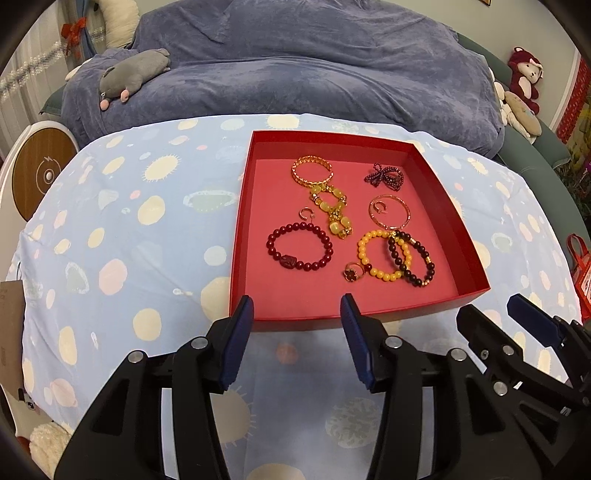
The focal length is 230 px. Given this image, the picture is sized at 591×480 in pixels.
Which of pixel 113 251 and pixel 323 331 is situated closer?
pixel 323 331

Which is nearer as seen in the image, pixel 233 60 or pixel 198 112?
pixel 198 112

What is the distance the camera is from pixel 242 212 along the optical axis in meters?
0.208

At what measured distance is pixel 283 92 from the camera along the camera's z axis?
0.694 metres

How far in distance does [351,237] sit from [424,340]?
13.8cm

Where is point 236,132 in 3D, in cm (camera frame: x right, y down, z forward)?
(-10.5, -19.1, 36.2)

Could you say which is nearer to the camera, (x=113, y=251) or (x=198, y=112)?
(x=113, y=251)

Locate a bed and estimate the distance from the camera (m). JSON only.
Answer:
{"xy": [296, 81], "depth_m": 0.691}

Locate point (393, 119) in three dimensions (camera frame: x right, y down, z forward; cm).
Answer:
(38.8, -47.6, 74.9)

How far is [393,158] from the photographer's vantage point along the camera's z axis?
1.037ft

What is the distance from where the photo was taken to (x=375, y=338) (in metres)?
0.081

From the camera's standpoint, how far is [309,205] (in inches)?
10.59

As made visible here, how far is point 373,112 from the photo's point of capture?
0.735 m

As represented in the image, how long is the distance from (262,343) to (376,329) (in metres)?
0.123

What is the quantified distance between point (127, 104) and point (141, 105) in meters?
0.088

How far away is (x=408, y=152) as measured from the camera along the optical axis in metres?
0.305

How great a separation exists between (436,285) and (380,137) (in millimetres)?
296

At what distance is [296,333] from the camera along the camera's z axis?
0.186 m
